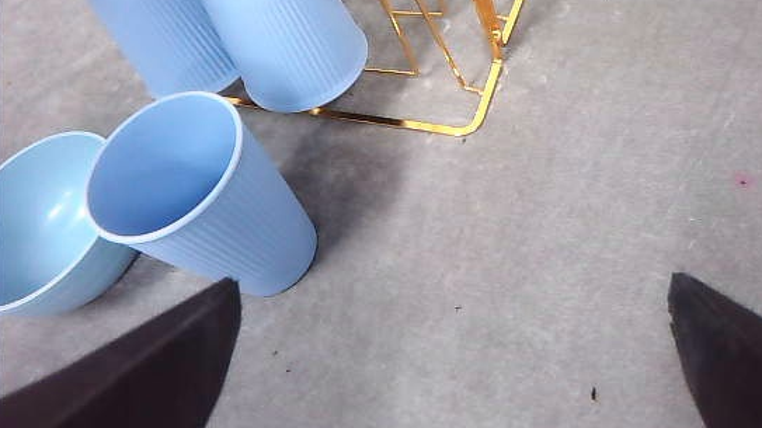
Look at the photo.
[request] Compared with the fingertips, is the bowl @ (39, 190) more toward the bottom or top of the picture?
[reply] top
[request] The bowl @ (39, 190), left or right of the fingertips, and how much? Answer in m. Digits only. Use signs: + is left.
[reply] +0.273
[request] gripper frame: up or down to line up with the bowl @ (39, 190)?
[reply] down
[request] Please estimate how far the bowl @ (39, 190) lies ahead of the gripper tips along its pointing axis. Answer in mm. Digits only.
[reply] 276
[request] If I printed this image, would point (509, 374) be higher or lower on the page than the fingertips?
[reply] lower
